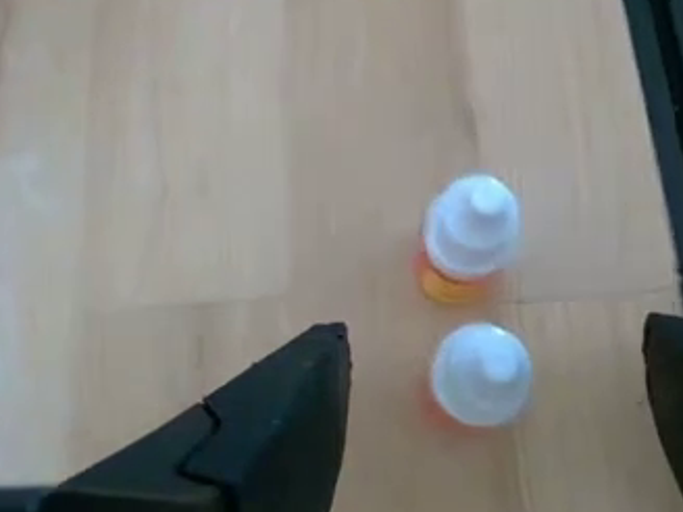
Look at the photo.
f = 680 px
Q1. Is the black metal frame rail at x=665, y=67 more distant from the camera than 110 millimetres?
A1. Yep.

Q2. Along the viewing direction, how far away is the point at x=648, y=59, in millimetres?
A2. Somewhere near 169 millimetres.

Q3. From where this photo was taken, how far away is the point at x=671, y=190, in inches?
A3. Around 6.3 inches.

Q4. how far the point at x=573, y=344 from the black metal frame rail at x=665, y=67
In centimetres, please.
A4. Looks like 8.0 centimetres.

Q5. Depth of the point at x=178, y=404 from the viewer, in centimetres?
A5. Looks like 15.1 centimetres.

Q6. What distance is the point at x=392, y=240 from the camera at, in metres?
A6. It's 0.159 metres away.

